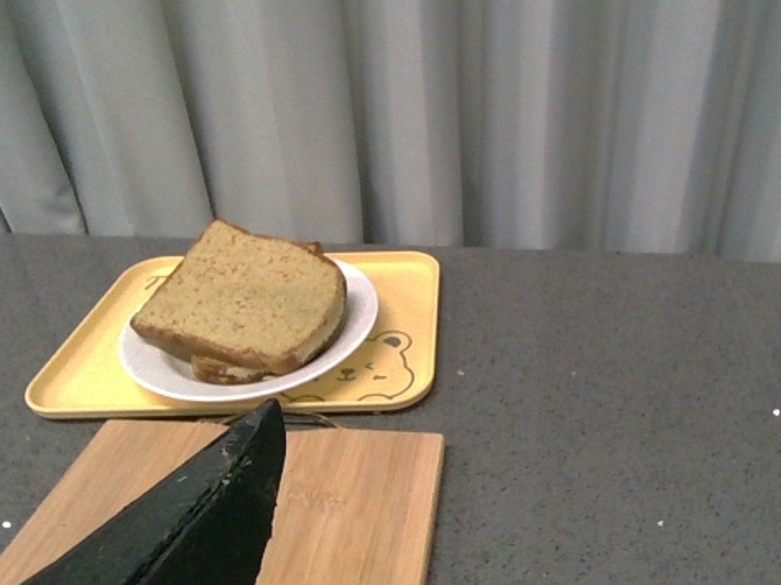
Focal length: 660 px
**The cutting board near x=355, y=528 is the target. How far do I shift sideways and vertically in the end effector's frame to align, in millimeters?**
Move the gripper 84 mm to the left and 249 mm down.

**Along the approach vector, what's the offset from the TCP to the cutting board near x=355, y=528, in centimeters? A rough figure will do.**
About 18 cm.

